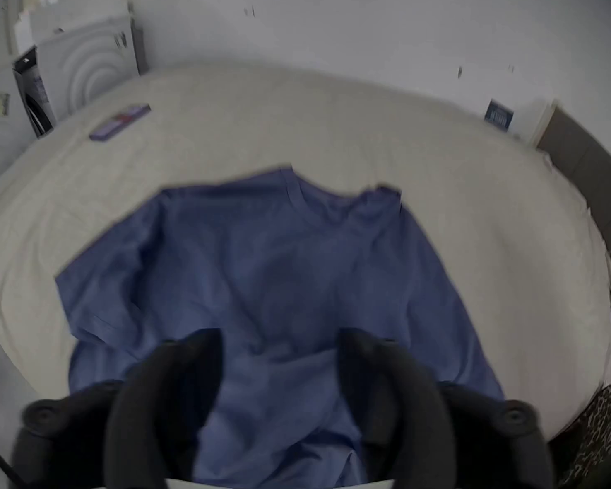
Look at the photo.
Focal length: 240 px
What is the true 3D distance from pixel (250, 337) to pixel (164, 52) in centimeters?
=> 139.1
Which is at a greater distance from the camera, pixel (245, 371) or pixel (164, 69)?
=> pixel (164, 69)
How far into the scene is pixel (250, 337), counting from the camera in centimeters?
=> 18.4
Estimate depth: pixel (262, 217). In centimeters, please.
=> 26.7
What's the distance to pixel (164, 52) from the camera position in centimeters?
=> 78.2
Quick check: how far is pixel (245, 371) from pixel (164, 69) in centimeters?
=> 123.4
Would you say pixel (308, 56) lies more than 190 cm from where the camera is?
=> no
